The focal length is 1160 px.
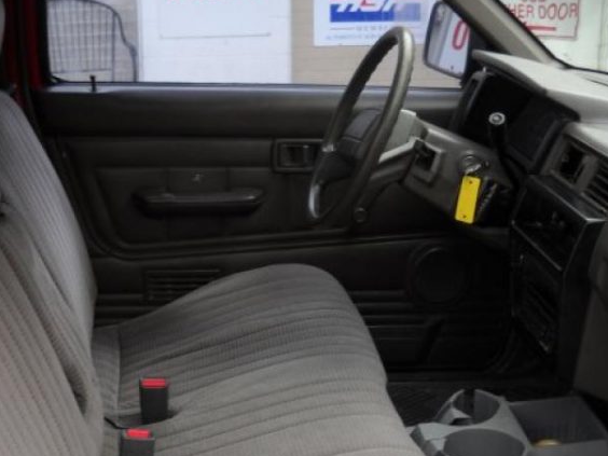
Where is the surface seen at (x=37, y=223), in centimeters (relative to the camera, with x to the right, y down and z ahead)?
(-46, -1, 198)

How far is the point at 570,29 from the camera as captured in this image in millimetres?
2691

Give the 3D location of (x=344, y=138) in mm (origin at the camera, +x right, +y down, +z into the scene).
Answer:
(83, -183, 2387)

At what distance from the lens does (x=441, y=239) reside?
2805 mm

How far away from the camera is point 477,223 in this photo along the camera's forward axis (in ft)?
8.57

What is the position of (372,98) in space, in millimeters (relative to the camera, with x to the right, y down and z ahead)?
(165, -312, 2815)

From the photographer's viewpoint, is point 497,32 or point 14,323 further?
point 497,32

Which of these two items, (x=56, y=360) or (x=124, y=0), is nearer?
(x=56, y=360)

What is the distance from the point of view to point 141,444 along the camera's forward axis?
178 centimetres

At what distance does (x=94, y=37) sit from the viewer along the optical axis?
9.94 ft

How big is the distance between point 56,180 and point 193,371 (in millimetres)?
478

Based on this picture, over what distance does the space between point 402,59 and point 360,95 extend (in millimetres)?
442

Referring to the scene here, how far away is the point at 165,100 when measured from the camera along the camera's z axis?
2780 millimetres

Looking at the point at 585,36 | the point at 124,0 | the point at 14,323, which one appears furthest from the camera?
the point at 124,0

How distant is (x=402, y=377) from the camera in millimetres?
2796

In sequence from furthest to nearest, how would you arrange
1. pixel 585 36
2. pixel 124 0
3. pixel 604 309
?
pixel 124 0 > pixel 585 36 > pixel 604 309

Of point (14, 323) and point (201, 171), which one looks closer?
point (14, 323)

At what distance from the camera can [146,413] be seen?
2.06 metres

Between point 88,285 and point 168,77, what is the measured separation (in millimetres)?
734

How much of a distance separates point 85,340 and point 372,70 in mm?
838

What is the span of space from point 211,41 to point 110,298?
2772 millimetres

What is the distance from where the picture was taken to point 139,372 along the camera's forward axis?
2273mm

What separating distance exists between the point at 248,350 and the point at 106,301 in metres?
0.70
